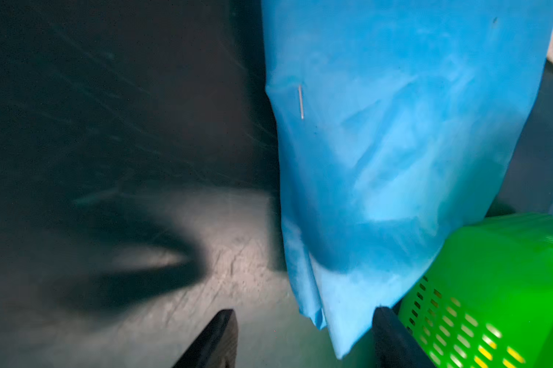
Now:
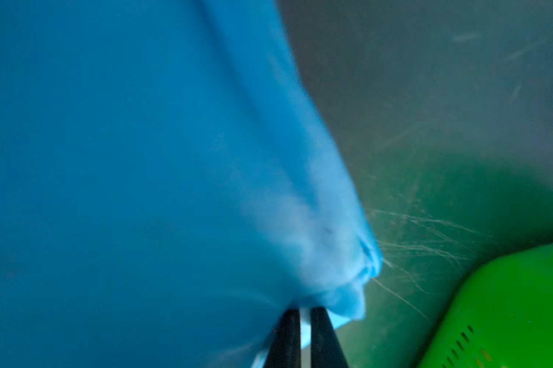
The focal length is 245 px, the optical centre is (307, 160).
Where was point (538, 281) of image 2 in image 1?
[466, 227]
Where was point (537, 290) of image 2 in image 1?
[465, 233]
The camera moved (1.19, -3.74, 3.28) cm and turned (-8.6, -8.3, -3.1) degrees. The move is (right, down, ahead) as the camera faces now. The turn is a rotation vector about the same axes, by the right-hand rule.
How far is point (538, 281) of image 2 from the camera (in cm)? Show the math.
Same point in image 1: (466, 227)
Lens distortion: small, but non-square pixels can throw off triangulation
Estimated depth: about 14.2 cm
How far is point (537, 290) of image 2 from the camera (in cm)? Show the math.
Same point in image 1: (465, 233)
Lens distortion: small, but non-square pixels can throw off triangulation
Estimated depth: about 13.8 cm
